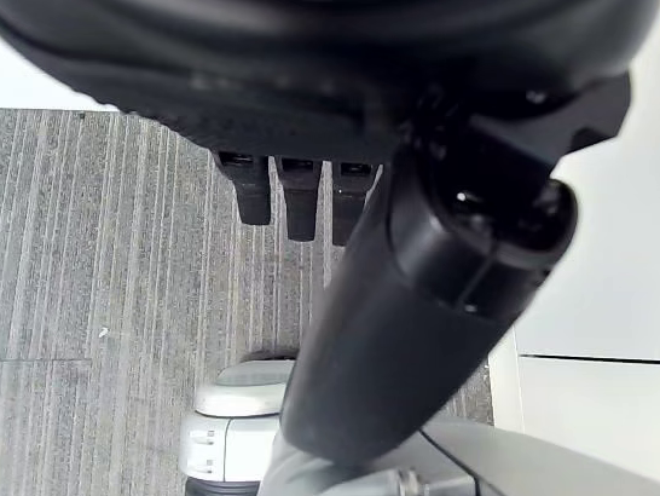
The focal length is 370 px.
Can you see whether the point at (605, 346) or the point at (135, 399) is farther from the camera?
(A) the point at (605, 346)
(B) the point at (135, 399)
B

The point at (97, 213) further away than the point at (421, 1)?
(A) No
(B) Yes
B

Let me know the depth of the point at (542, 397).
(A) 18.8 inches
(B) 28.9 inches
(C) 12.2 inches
A

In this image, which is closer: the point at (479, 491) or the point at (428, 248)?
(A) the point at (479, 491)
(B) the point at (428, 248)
B

